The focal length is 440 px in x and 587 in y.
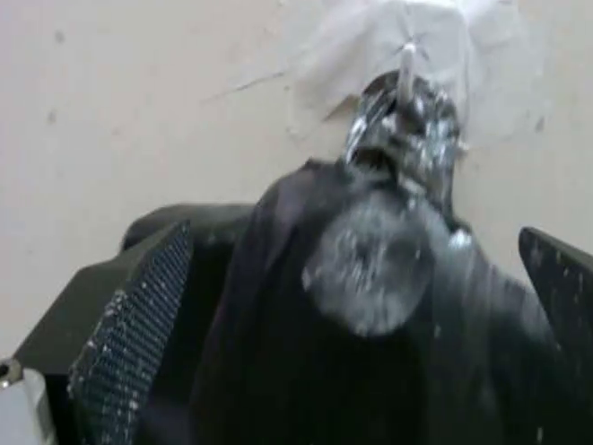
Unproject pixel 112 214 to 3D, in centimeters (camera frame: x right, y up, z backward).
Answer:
(-12.9, 0.4, -31.8)

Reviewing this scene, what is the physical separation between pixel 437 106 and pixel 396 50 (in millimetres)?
37

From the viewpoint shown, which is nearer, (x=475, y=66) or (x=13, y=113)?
(x=475, y=66)

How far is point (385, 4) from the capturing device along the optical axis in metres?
0.259

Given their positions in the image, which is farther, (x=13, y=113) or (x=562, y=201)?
(x=13, y=113)

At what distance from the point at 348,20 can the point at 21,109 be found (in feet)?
0.835

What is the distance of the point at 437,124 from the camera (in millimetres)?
236

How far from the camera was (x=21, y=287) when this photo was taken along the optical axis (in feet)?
1.119

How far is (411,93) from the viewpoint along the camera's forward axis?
0.235 metres

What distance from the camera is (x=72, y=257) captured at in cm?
32.8

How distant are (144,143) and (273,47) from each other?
103 millimetres

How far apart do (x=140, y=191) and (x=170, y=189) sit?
0.079 ft

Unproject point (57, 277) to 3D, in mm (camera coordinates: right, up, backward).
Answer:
(-173, -30, -331)

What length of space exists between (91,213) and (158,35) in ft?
0.350

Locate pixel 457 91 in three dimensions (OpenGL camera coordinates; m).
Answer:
(0.093, 0.057, -0.244)

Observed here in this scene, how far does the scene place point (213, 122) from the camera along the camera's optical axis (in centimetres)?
29.6

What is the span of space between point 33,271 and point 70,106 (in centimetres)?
9.6

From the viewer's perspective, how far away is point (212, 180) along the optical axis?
0.965 ft

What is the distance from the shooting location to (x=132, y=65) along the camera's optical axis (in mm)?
316

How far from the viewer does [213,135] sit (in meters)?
0.295
